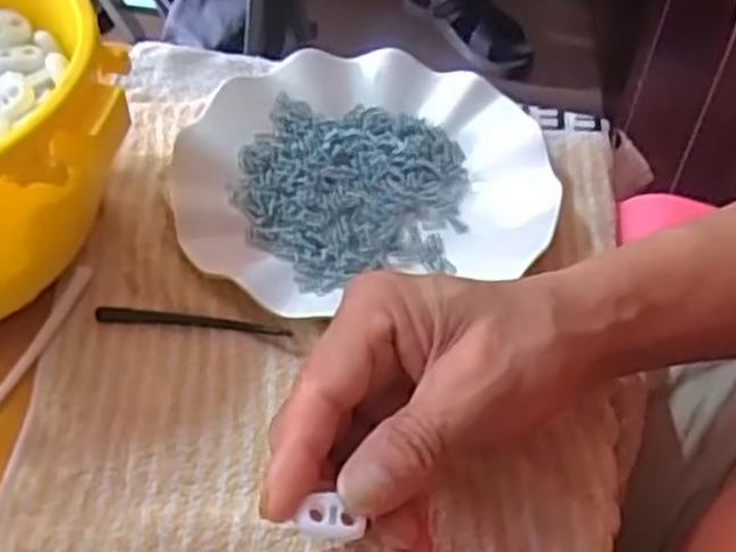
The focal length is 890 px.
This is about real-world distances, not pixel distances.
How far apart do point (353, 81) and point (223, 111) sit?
77 mm

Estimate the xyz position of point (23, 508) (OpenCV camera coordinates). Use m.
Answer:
(-0.126, 0.085, 0.333)

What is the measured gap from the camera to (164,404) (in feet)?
1.217

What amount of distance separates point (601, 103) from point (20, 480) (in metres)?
1.222

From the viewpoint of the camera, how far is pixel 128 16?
1253 mm

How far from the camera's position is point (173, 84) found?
1.634ft

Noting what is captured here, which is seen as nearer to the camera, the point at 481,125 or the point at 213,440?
the point at 213,440

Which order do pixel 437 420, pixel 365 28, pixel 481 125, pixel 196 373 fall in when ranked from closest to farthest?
pixel 437 420
pixel 196 373
pixel 481 125
pixel 365 28

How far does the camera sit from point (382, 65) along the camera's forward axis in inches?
19.40

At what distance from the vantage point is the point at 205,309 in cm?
39.2

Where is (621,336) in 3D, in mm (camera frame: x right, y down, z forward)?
(97, 23, 334)

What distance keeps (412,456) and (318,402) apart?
0.035 metres

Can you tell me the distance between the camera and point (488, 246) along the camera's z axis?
42.3 cm

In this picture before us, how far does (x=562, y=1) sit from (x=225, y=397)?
1356 mm

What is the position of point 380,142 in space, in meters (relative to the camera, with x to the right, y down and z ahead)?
(0.006, -0.070, 0.461)

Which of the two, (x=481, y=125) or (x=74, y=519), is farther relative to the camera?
(x=481, y=125)

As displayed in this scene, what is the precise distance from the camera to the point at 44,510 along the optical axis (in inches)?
13.18

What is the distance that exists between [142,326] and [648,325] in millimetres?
214

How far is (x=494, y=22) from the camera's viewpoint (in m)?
1.350

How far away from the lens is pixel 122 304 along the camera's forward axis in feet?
1.315

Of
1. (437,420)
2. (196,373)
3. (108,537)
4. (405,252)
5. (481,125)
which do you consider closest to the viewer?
(437,420)

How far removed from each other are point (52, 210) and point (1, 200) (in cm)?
3.3

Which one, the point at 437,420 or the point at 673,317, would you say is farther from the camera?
the point at 673,317
